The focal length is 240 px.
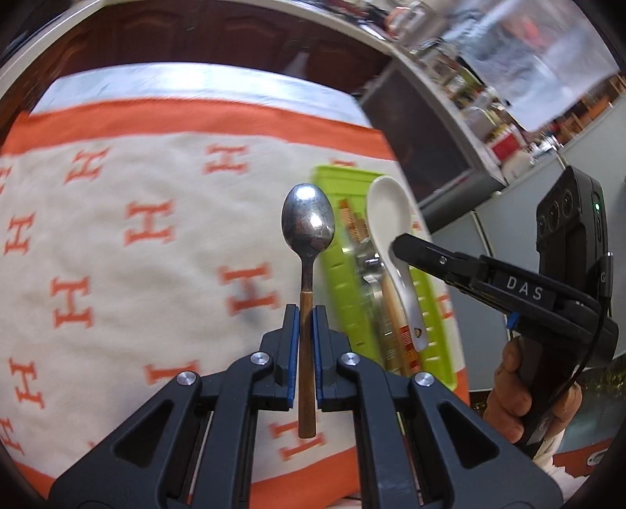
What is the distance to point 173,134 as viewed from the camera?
0.229 m

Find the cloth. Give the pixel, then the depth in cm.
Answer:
(117,243), 16.4 cm

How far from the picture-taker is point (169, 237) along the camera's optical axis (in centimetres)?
19.0

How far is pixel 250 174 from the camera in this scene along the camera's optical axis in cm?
25.5

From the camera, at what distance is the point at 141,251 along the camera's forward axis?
0.174 m

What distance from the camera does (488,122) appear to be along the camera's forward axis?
554 millimetres

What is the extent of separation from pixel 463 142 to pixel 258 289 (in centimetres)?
67.6

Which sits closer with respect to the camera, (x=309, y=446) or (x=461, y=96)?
(x=309, y=446)

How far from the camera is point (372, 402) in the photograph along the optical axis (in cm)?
5.4

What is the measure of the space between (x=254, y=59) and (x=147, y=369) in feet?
2.952

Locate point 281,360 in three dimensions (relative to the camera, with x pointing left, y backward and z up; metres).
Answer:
(0.009, -0.077, -0.040)

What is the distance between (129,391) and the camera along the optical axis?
12.4cm

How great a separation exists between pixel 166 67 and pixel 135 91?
0.088 metres

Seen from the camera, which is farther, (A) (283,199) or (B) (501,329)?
(B) (501,329)

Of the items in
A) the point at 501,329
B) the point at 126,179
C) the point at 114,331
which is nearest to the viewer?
the point at 114,331

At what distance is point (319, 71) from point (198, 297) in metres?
0.925

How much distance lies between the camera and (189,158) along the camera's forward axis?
0.228m

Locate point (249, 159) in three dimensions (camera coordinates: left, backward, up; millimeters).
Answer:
(67, -262, 100)
